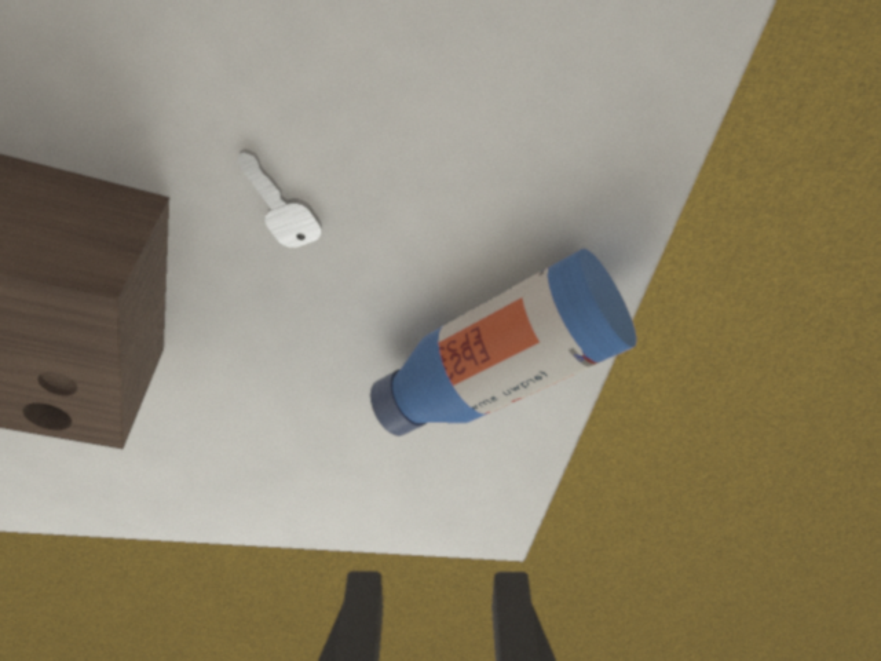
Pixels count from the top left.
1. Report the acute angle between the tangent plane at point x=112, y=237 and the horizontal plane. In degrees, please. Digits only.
90
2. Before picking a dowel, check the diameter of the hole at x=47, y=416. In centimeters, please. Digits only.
1.9
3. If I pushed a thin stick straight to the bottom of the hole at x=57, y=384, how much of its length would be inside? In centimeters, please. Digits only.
0.3
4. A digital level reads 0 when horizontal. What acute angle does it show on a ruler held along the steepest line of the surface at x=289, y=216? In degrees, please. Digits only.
0
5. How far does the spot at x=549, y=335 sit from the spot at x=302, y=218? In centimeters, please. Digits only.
11.0
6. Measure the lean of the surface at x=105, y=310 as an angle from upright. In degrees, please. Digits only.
90
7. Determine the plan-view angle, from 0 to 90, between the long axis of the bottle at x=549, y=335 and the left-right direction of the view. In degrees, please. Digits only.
39
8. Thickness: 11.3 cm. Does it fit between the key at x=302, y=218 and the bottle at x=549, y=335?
no
